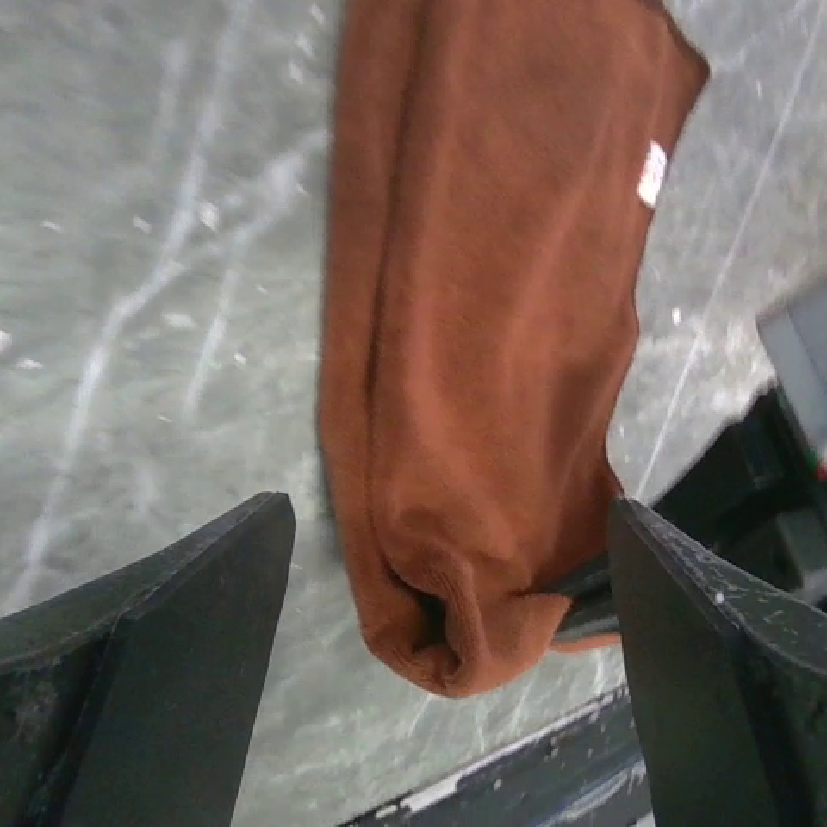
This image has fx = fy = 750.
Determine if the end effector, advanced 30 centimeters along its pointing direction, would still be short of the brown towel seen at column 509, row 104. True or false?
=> false
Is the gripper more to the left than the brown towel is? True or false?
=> true
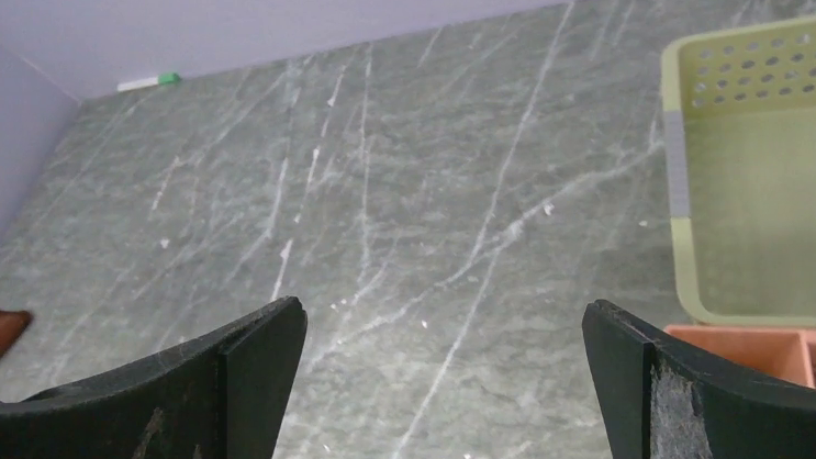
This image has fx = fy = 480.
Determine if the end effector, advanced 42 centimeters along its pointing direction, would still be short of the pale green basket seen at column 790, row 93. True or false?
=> false
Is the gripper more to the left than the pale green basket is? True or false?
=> true
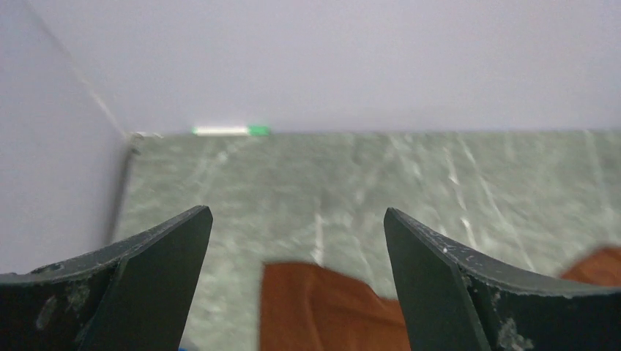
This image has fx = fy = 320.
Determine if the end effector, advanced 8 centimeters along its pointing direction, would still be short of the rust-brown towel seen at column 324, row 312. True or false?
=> false
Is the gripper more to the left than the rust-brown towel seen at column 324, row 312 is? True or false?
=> true
